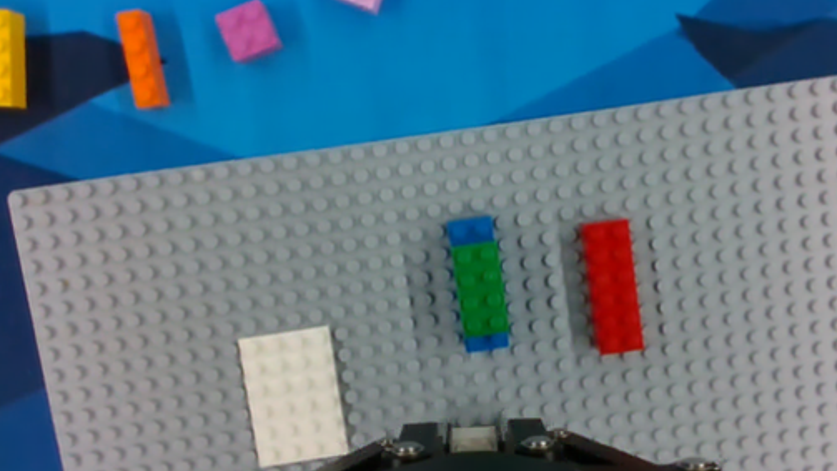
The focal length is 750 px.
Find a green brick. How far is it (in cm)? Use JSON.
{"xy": [476, 258], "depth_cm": 26.1}
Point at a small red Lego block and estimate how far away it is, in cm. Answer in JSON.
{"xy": [604, 235], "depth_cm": 26.9}
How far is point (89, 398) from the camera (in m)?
0.276
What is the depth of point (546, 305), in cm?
28.0
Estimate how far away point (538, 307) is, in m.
0.278
